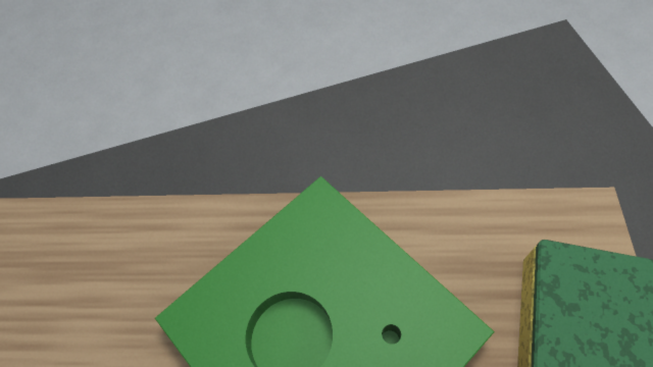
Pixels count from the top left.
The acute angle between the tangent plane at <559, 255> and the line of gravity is 90 deg.
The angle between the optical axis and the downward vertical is 29 deg.
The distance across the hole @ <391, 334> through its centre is 9 millimetres.
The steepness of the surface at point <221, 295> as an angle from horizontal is 0 deg.
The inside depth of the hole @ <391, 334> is 15 millimetres.
